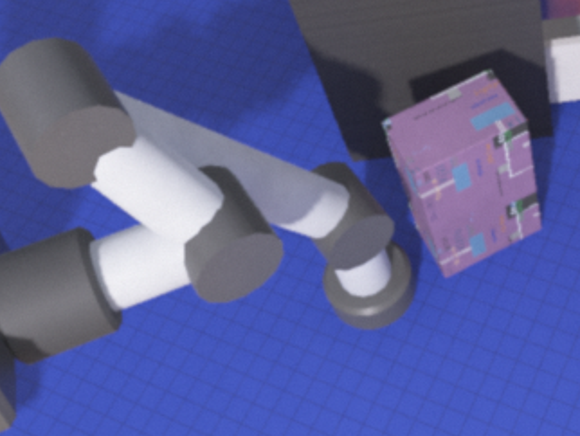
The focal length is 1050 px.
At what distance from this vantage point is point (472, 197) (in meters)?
0.81

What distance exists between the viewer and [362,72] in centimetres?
86.5

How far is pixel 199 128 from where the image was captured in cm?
65.7

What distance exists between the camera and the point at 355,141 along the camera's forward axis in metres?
0.95

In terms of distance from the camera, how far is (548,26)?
0.98 meters

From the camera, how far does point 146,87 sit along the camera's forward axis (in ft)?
3.58

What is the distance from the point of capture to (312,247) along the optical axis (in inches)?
37.09
